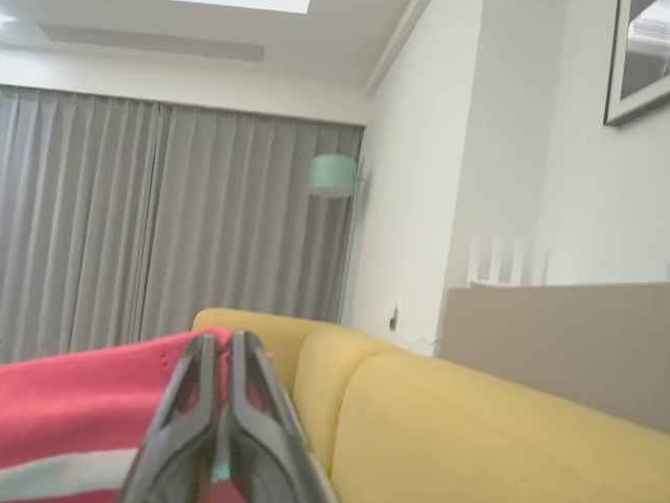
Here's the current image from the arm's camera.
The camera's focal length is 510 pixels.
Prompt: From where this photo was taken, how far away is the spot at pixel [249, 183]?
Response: Approximately 3.70 m.

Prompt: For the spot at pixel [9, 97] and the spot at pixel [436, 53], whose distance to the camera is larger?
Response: It's the spot at pixel [9, 97].

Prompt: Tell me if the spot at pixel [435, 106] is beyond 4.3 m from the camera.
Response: no

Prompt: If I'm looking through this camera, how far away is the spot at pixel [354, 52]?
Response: Maybe 3.43 m.

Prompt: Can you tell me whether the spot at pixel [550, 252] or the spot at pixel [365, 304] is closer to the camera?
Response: The spot at pixel [550, 252], by the look of it.

